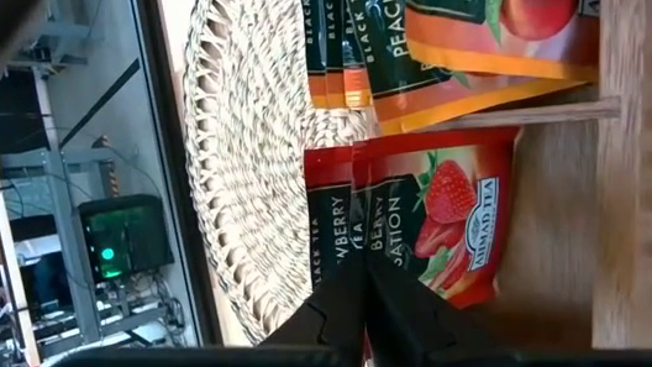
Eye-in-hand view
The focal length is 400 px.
Estimate how far from the lens point (x=157, y=312) is. In cm, please. Just the number.
274.6

Need depth of point (x=455, y=242) from the camera. In cm, please. Just the number.
12.9

Tell me the distance from the viewpoint to point (x=308, y=4). In cm, please. Just the number.
12.4

Identify whichever of point (x=608, y=360) and point (x=183, y=182) lies farther from the camera.
point (x=183, y=182)

Now determine: point (x=336, y=333) or point (x=457, y=16), which is farther from the camera?
point (x=457, y=16)

